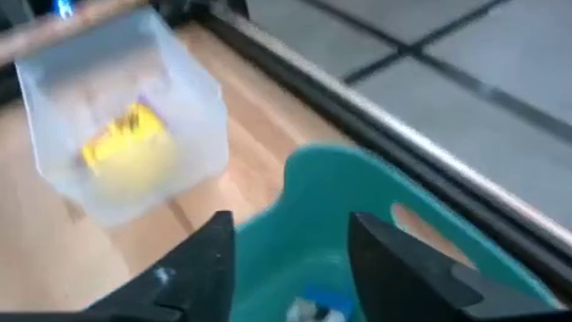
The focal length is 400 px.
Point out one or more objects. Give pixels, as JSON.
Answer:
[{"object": "clear bin", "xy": [120, 131]}, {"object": "teal bin", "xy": [365, 205]}]

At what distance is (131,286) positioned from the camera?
0.212ft

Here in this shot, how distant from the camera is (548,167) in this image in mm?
1293

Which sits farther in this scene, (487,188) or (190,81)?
(190,81)

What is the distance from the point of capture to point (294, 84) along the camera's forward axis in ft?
1.145

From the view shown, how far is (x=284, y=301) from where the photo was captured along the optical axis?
22.5 cm

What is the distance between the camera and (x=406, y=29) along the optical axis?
1927mm

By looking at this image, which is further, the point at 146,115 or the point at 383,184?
the point at 146,115

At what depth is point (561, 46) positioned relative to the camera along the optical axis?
1.700 m

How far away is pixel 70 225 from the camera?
0.287m

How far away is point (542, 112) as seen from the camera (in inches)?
57.42

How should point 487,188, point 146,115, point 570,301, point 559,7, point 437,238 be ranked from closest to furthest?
1. point 437,238
2. point 570,301
3. point 487,188
4. point 146,115
5. point 559,7

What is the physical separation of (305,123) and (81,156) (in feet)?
0.631

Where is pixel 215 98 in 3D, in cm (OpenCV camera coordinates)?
(-5.0, -4.4, 27.9)

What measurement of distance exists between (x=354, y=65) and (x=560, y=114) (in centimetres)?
79.1

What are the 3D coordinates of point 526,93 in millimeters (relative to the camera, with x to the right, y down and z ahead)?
(899, -254, 1534)

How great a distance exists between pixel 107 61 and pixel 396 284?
390 millimetres

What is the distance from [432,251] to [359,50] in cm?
187.6
